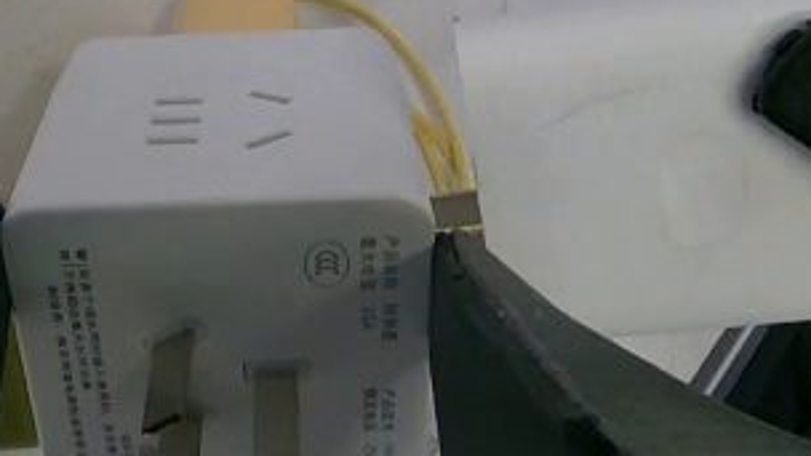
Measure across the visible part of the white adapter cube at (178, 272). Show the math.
True size ≈ 5.5 cm
Edges: (12, 277), (428, 266)
Size in pixels = √((428 - 12)² + (277 - 266)²) = 416 px
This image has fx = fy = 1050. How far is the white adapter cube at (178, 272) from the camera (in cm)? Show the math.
Distance from the camera = focal length × true size / size in pixels = 1050 × 5.5 / 416 = 13.9 cm
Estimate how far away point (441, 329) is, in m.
0.14
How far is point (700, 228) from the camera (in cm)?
13.8
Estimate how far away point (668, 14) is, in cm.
13.1
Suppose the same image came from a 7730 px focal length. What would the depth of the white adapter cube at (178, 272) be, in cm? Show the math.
Distance from the camera = focal length × true size / size in pixels = 7730 × 5.5 / 416 = 102.2 cm
